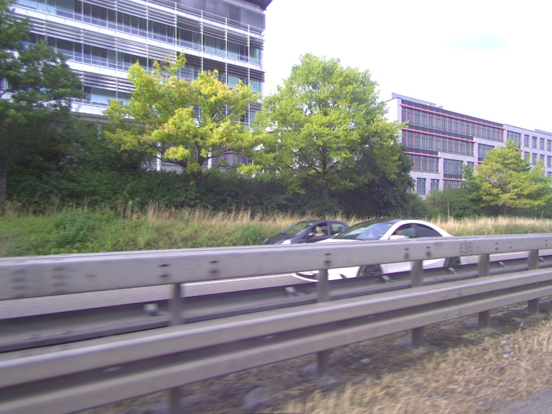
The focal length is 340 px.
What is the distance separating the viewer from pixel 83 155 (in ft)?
72.6

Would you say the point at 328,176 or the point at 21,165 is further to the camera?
the point at 328,176

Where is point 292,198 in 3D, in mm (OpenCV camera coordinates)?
(1205, -621, 25529)

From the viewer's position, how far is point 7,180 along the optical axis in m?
18.0

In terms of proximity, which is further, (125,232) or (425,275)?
(125,232)

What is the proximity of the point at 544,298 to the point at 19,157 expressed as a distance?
24074mm

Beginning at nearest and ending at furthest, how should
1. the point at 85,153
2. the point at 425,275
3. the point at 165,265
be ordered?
the point at 425,275, the point at 165,265, the point at 85,153

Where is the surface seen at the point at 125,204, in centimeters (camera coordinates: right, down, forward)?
(-887, -16, 1990)

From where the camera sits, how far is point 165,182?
855 inches

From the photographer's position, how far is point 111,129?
76.5ft

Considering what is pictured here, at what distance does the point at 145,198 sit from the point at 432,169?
159ft

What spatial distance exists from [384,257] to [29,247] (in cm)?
1331

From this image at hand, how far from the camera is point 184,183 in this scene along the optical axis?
2163 cm

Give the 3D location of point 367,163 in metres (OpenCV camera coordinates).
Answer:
(8.36, -3.78, 31.02)

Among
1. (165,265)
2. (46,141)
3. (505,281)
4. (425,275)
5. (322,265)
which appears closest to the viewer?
(322,265)

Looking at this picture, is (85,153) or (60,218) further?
(85,153)

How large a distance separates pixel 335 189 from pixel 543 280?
27.9 meters

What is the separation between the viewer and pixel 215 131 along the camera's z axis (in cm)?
1917

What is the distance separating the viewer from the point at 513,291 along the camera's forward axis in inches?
157

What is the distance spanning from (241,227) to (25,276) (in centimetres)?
971

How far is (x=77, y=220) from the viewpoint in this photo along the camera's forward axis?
13.5 metres

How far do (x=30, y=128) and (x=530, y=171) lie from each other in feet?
165

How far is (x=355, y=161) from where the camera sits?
2945 cm
